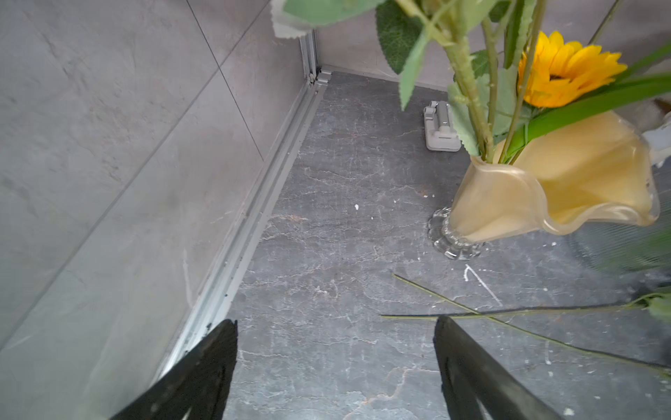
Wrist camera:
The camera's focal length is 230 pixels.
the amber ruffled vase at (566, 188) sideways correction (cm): 23.6 to the right
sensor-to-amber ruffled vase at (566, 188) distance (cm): 23.9
